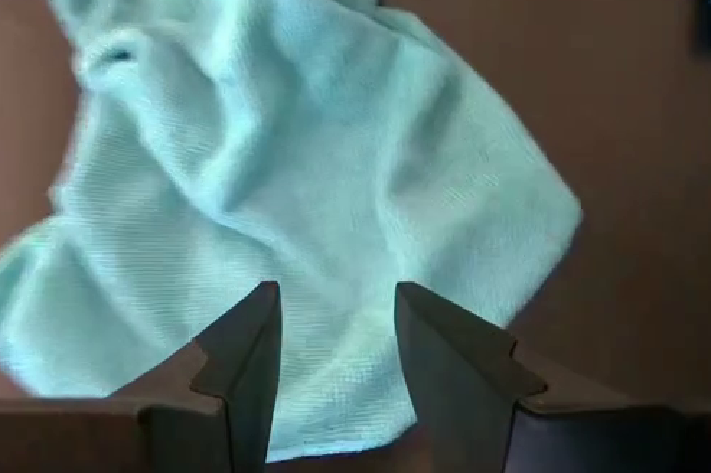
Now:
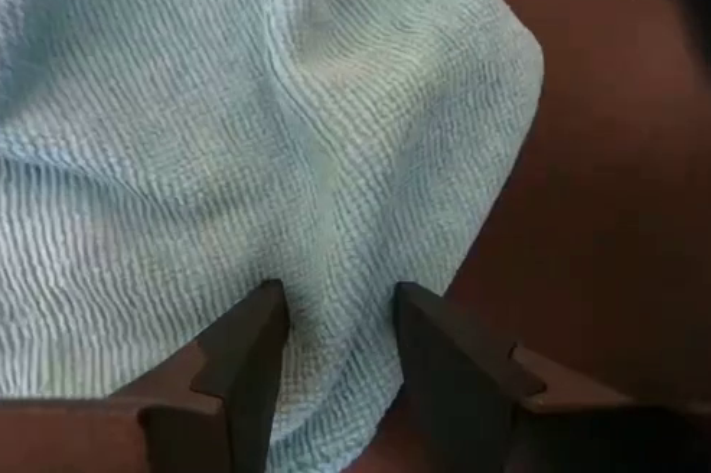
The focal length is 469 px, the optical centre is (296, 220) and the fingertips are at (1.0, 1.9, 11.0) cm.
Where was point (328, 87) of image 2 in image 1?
[407, 212]
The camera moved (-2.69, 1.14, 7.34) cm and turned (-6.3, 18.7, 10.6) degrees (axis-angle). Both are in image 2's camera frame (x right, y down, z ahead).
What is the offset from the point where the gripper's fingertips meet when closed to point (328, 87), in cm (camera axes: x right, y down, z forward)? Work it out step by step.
Same point in image 1: (407, 212)
Lens distortion: small
Corrected for the turn = (407, 212) rotated by (6.3, -18.7, -10.6) degrees = (245, 155)
Disparity in x = 245 - 328 = -83 px
Pixels from centre = 245 - 296 = -51 px
Depth = (focal length * move right - pixels from centre * move ahead) / disparity = (469 * (-2.69) - (-51) * 7.34) / (-83) = (-1261.61 - (-374.34)) / (-83) = -887.27 / (-83) = 10.7 cm
Right of the camera = (x - centre x) * depth / focal length = (328 - 296) * 10.7 / 469 = 0.7 cm
Down from the camera = (y - centre y) * depth / focal length = (87 - 220) * 10.7 / 469 = -3.0 cm
From the fingertips = (right, down, depth) - fingertips = (0.7, -3.0, 10.7) - (1.0, 1.9, 11.0) = (-0.3, -4.9, -0.3) cm
Would closing now pinch that exact spot? no
